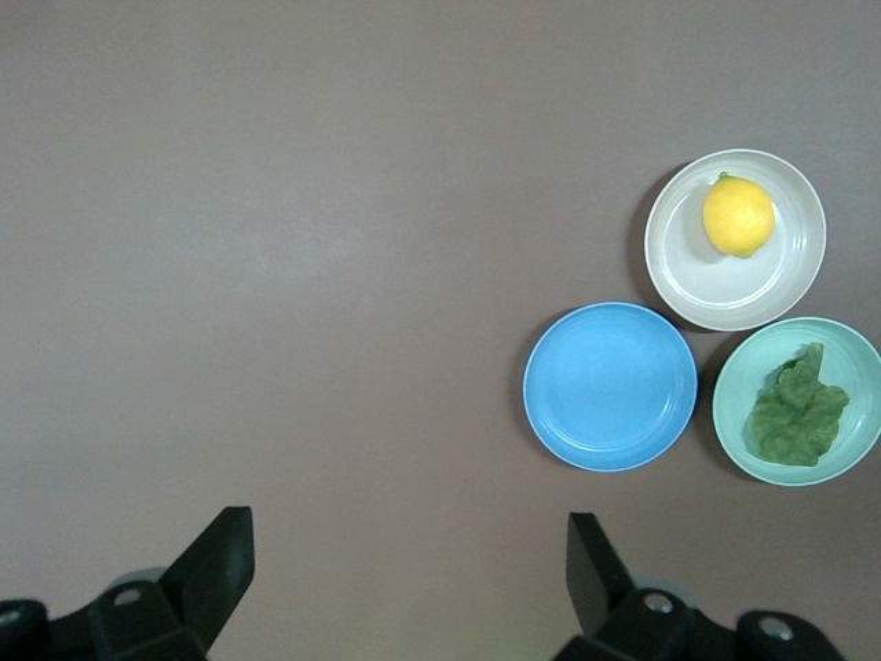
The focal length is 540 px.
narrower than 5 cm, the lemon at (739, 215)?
no
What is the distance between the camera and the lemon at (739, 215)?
about 54.2 cm
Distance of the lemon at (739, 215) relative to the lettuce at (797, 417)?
about 25.7 cm
